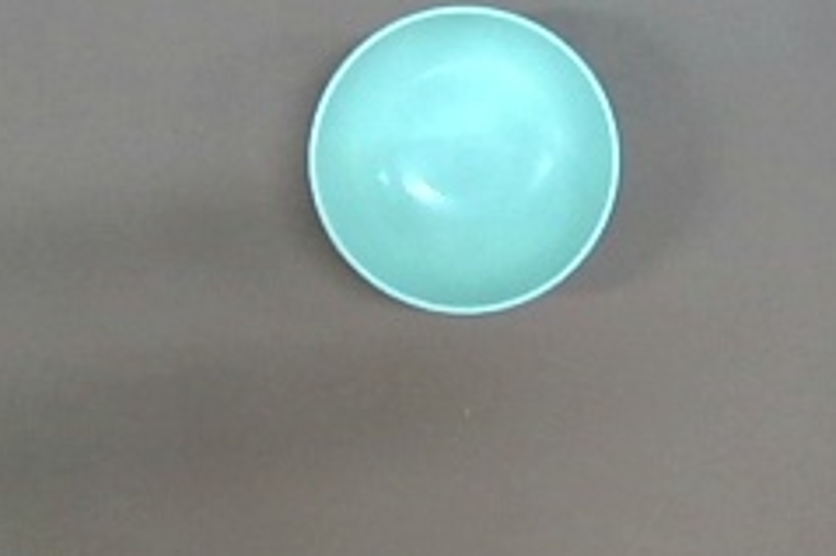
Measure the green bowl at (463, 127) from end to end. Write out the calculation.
Actual size ≈ 13.7 cm
Edges: (309, 160), (617, 160)
Size in pixels = 617 - 309 = 308 px
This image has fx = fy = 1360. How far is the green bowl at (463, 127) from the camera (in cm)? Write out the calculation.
Depth = focal length · actual size / size in pixels = 1360 · 13.7 / 308 = 60.5 cm
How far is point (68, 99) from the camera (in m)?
0.63
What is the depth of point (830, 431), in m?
0.65
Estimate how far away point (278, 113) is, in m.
0.64
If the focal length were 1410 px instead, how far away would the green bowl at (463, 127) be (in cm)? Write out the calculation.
Depth = focal length · actual size / size in pixels = 1410 · 13.7 / 308 = 62.7 cm
